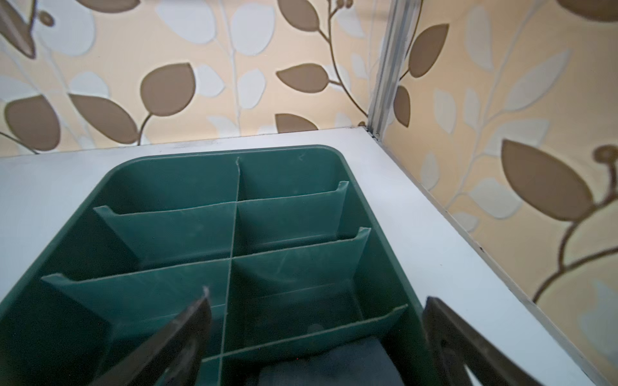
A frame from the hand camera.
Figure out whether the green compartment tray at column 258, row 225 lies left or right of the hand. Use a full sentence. Relative to the end effector, the green compartment tray at column 258, row 225 falls on the left.
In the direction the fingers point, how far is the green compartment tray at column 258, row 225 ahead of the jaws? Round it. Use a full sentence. In the pointing direction, the distance still to close between the jaws and the green compartment tray at column 258, row 225 is 13 cm.
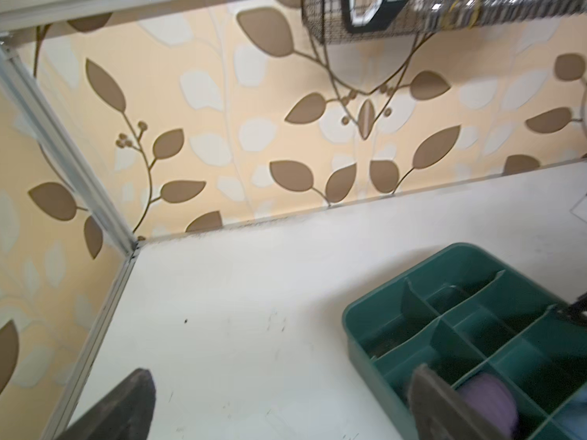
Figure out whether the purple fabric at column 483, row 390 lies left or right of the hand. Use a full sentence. Relative to the end effector, the purple fabric at column 483, row 390 falls on the right.
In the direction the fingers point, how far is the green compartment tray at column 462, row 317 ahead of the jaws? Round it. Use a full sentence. In the pointing direction, the distance still to close between the jaws and the green compartment tray at column 462, row 317 is 23 cm.
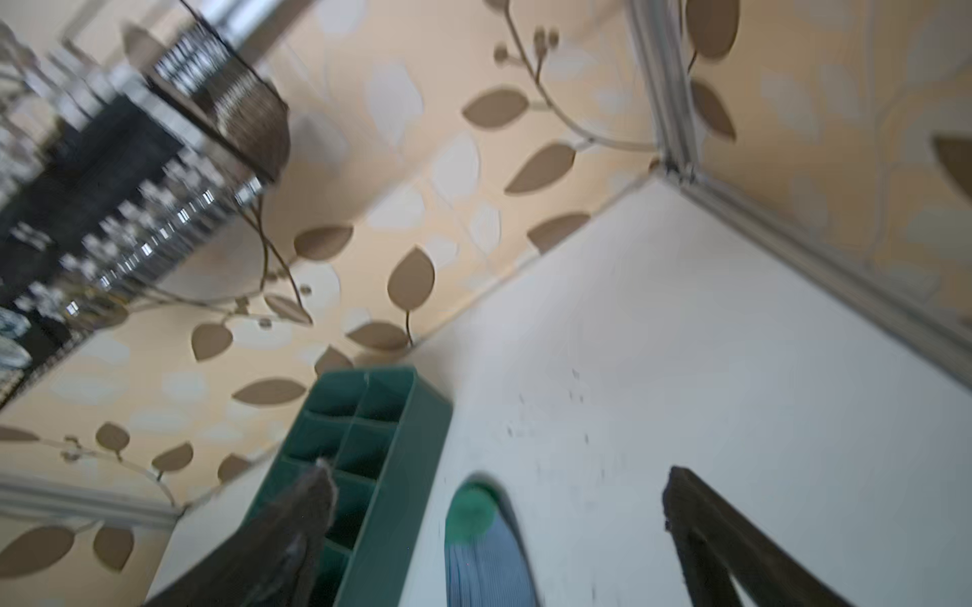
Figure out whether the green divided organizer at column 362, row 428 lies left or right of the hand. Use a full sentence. Relative to the end effector, the green divided organizer at column 362, row 428 falls on the left.
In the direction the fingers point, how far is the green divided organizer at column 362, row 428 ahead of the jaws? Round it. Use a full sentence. In the pointing direction, the distance still to close between the jaws and the green divided organizer at column 362, row 428 is 27 cm.
